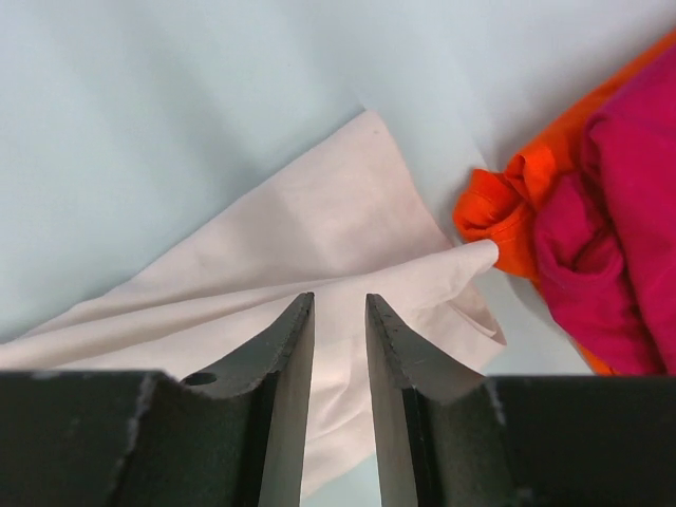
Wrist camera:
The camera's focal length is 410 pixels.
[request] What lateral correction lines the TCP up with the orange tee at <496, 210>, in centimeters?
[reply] right: 9.1
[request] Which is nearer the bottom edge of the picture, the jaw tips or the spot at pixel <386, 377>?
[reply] the spot at pixel <386, 377>
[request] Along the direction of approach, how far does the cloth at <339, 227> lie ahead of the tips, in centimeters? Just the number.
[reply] 9.7
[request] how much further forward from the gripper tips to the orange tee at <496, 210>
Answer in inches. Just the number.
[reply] 3.6
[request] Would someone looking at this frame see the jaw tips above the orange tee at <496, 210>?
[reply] no
